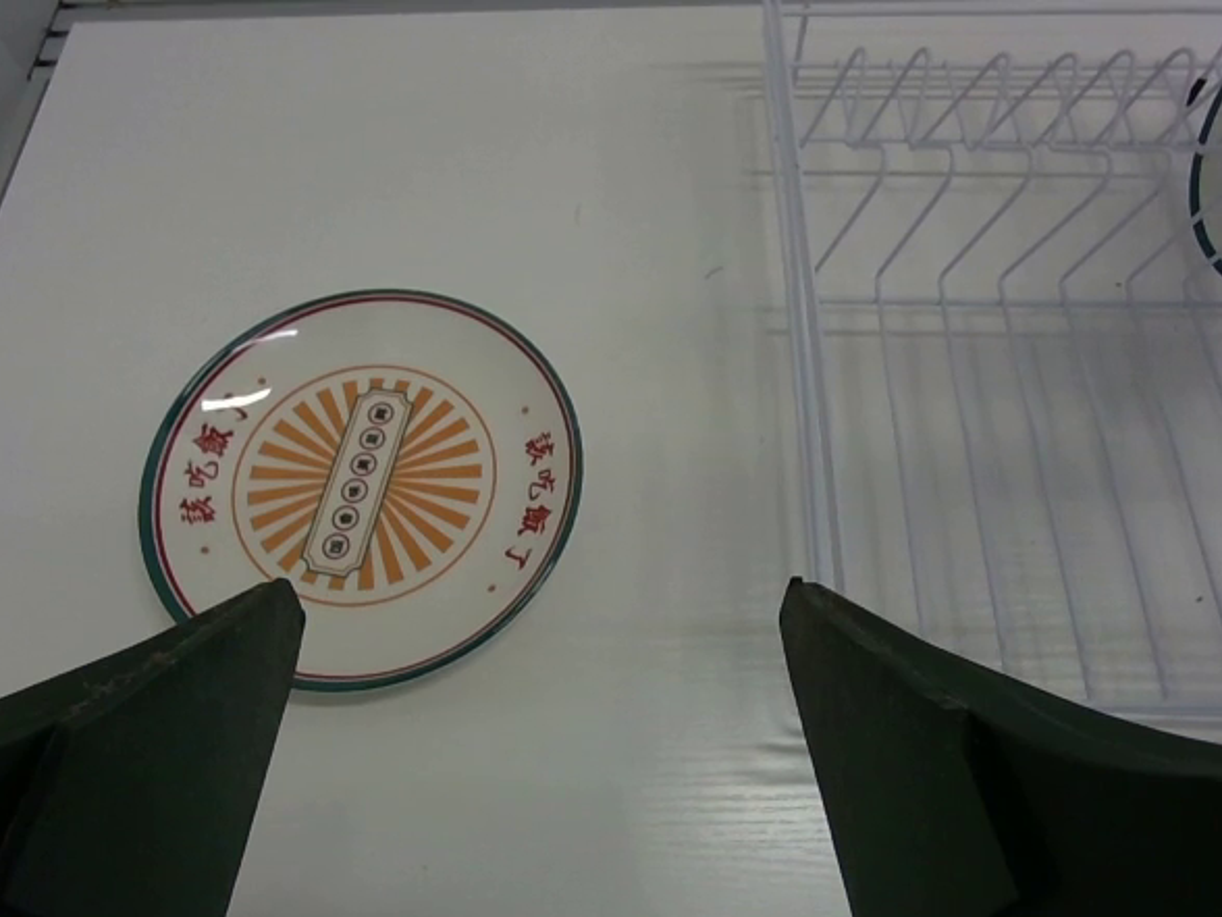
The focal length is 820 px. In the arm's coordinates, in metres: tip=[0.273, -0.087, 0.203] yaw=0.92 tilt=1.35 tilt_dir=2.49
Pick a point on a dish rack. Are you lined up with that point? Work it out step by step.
Dish rack: at (1011, 306)
Where the gripper would land, going straight down: (558, 776)
Error right in the image ≈ 0.235 m
Error up in the image ≈ 0.227 m
Image right, in the arm's axes = (cos(yaw), sin(yaw)) = (cos(0.92), sin(0.92)) = (0.606, 0.796)
Image up, in the arm's axes = (-sin(yaw), cos(yaw)) = (-0.796, 0.606)
Move = error right * image right + error up * image up = 0.235 * (0.606, 0.796) + 0.227 * (-0.796, 0.606) = (-0.038, 0.325) m
Goal = tip + move = (0.273, -0.087) + (-0.038, 0.325) = (0.235, 0.238) m
Length of the move = sqrt((-0.038)^2 + 0.325^2) = 0.327 m
Lined up (within 0.02 m)? 0.327 >= 0.02, so no
